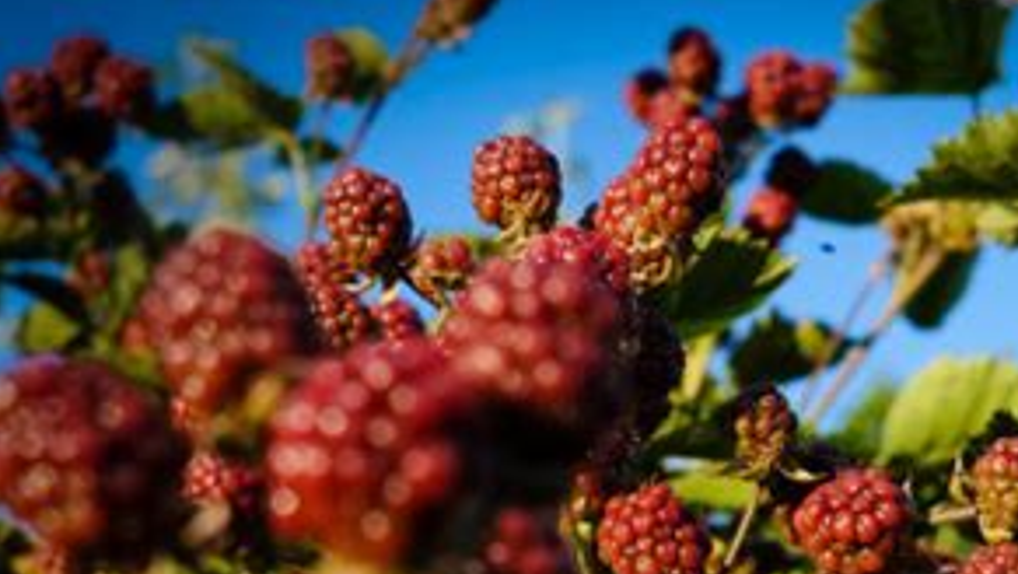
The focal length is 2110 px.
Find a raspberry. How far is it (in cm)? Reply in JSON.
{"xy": [369, 449], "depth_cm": 18.0}
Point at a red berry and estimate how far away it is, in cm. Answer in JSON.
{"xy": [78, 456], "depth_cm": 18.7}
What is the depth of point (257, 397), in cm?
19.9
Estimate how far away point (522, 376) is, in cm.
19.5
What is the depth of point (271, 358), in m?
0.197
